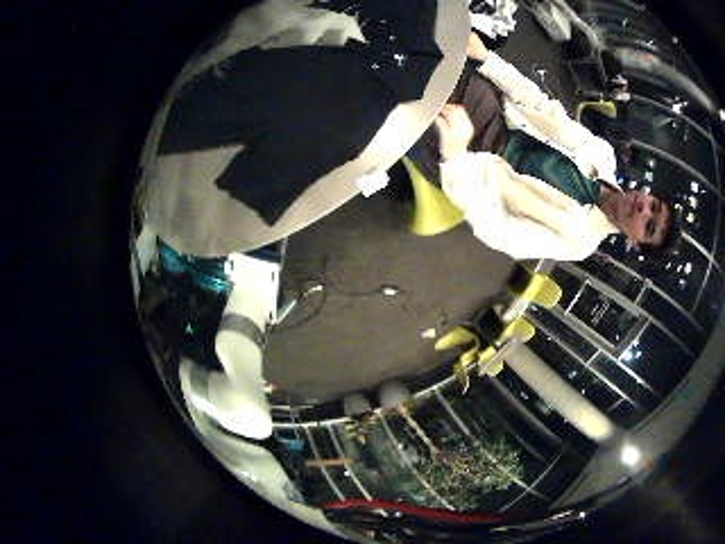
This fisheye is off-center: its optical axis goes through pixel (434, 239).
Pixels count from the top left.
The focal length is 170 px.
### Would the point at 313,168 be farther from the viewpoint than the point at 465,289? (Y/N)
N.

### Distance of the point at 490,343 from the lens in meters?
2.24

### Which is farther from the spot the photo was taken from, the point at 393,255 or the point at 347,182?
point at 393,255

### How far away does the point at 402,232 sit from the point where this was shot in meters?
1.19

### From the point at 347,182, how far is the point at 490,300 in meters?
2.67

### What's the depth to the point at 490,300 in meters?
2.50

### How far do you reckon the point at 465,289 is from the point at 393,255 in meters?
1.09

